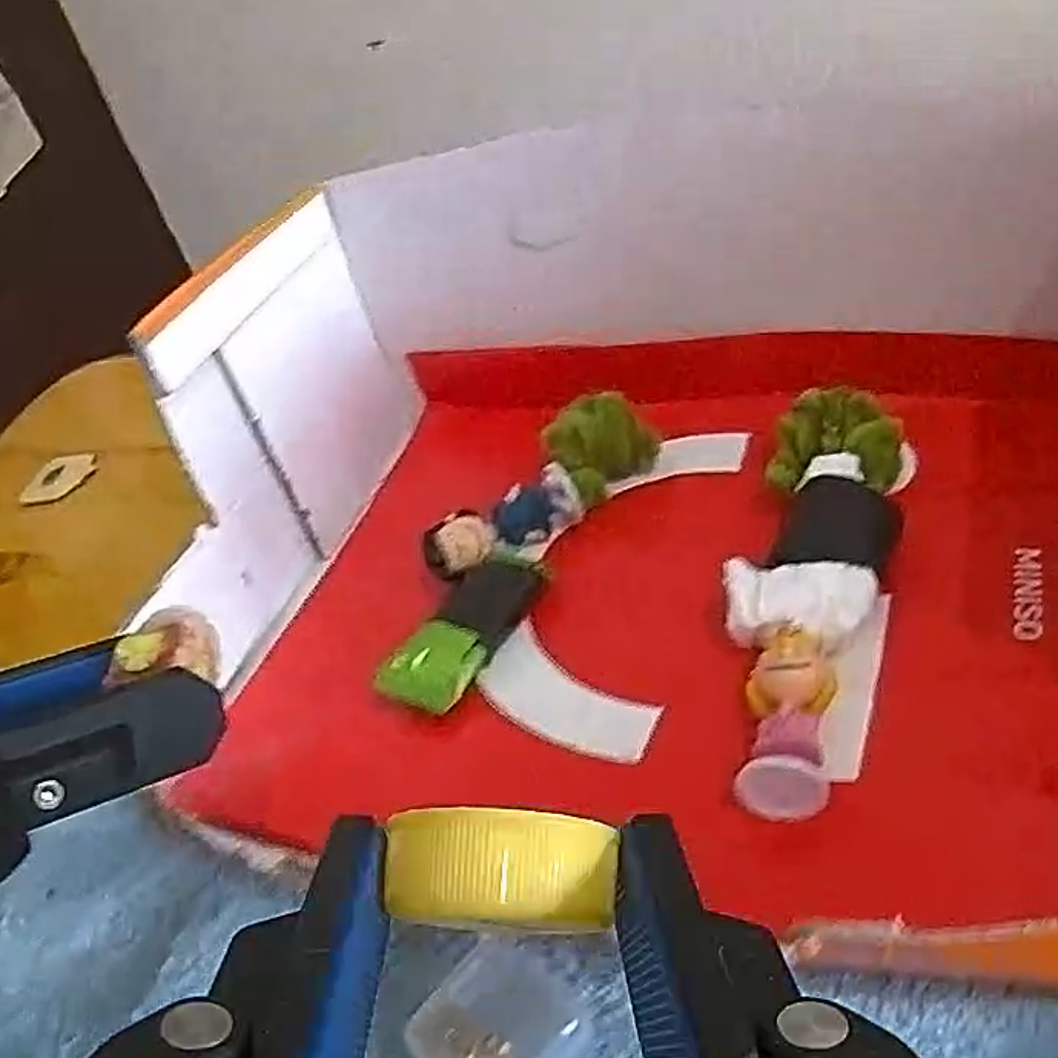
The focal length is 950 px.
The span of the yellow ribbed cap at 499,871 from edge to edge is 1.4 cm.
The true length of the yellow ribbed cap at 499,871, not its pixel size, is 2.8 cm.
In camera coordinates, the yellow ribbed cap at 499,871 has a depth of 10.3 cm.
